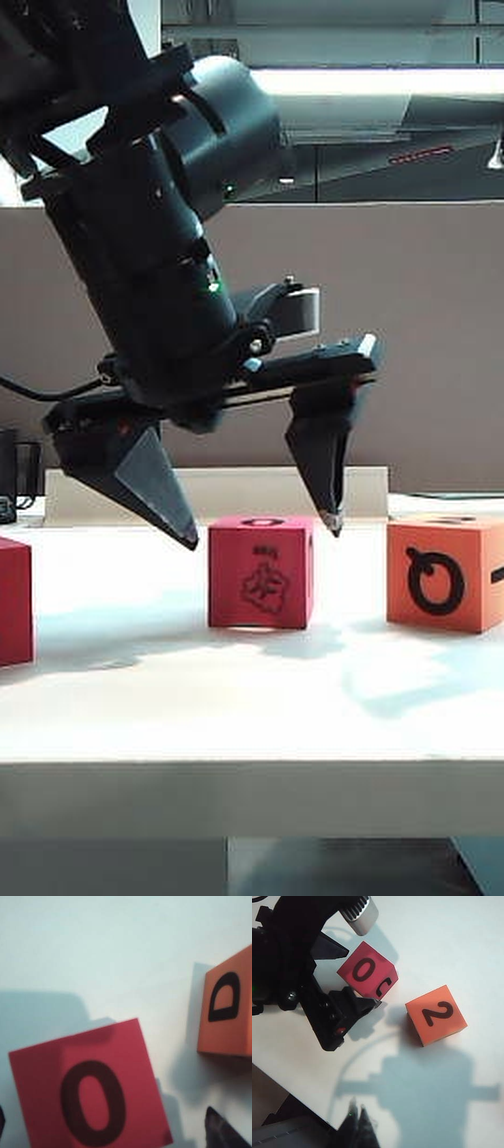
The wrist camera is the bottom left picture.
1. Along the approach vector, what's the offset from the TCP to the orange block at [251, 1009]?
33 mm
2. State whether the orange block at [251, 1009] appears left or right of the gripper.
Right
